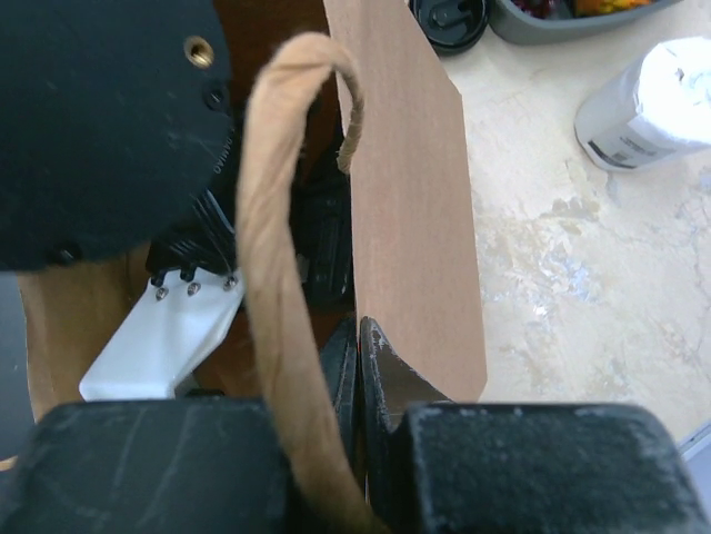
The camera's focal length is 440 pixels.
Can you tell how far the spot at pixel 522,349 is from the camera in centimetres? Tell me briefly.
48.3 cm.
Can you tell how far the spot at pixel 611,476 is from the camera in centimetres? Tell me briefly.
3.0 cm.
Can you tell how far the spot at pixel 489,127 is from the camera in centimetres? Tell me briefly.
49.7 cm.
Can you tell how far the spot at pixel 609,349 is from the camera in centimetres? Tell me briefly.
49.4 cm.
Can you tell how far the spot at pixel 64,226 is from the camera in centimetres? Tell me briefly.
6.9 cm.
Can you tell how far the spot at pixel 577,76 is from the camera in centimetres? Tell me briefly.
51.3 cm.
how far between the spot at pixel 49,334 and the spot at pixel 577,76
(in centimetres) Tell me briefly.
Roughly 57.0 cm in a straight line.
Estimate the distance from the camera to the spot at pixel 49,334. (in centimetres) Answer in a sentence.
It's roughly 17.9 cm from the lens.
